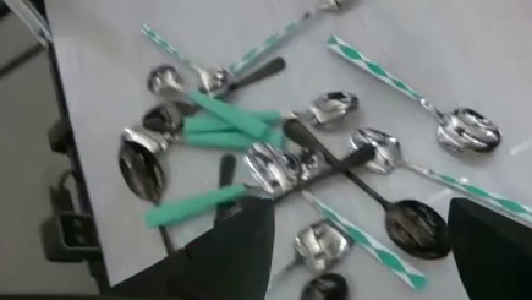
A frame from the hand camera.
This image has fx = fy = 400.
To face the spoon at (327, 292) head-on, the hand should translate 0.6 centimeters to the left and 17.7 centimeters down.
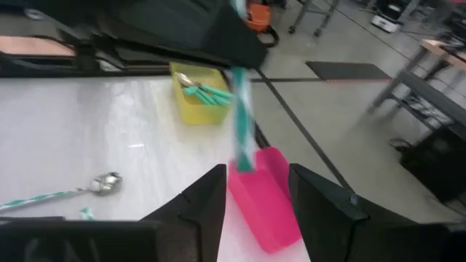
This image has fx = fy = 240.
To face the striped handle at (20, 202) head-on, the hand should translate 34.5 centimeters to the left and 17.5 centimeters down.
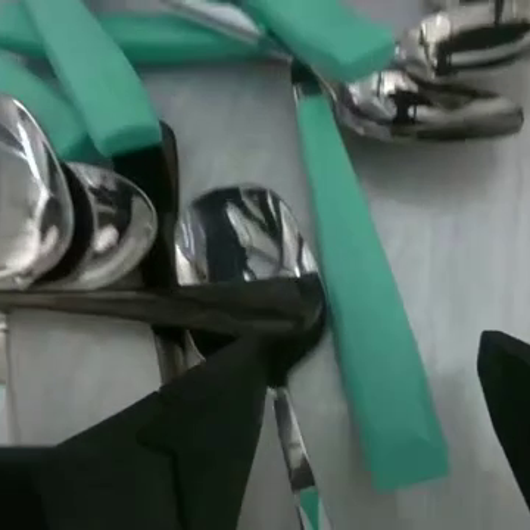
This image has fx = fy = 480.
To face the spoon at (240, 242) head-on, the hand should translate 3.3 centimeters to the left and 1.8 centimeters up.
